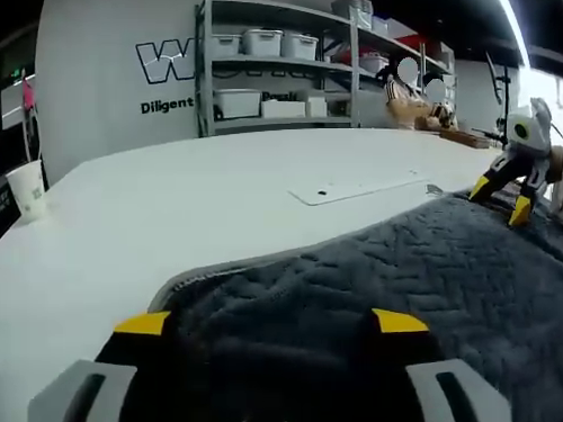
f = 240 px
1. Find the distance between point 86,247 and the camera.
17.2 cm
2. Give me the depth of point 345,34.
233.6 cm
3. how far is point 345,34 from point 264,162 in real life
300.6 cm
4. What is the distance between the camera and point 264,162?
42.0 cm
